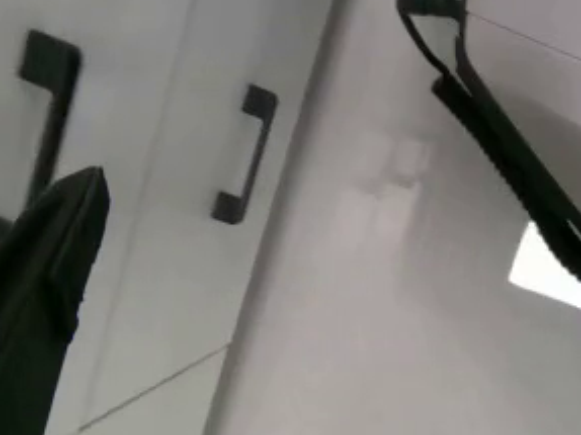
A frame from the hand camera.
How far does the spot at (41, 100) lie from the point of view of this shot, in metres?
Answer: 0.280 metres.
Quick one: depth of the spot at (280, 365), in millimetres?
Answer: Roughly 700 millimetres from the viewpoint.
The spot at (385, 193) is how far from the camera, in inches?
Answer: The camera is 25.6 inches from the spot at (385, 193).
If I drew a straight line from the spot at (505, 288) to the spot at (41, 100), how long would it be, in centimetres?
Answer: Roughly 48.5 centimetres.
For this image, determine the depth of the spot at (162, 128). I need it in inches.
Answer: 14.2 inches.
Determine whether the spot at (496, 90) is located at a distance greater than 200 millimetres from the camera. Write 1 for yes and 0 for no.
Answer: 1
